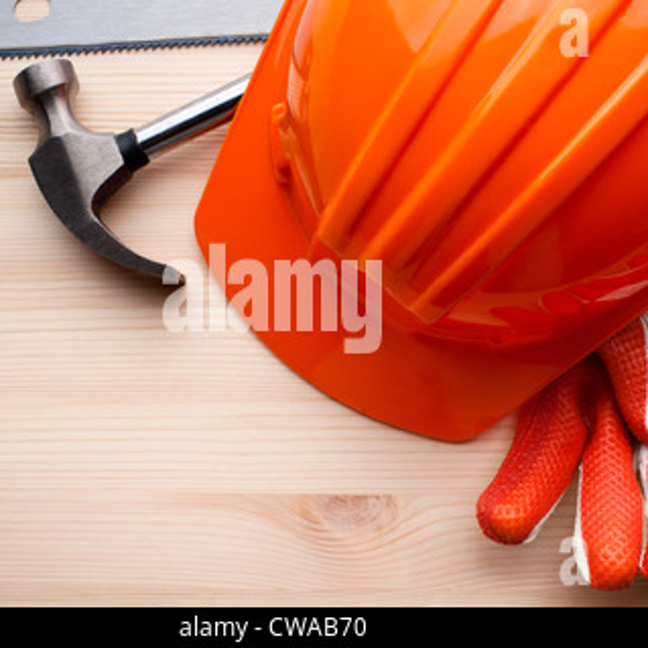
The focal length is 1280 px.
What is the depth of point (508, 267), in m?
0.543
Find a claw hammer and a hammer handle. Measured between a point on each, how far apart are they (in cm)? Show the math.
Claw hammer: pixel (106, 155), depth: about 64.5 cm
Hammer handle: pixel (191, 120), depth: about 64.7 cm
Gap in the image plane: about 4.6 cm
Depth gap = 64.7 - 64.5 = 0.2 cm
Distance = sqrt(gap in the image plane^2 + depth gap^2) = sqrt(4.6^2 + 0.2^2) = 4.6 cm
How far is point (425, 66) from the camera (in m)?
0.519
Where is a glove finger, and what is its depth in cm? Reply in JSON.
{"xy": [608, 502], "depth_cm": 61.6}
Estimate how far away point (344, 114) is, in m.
0.543
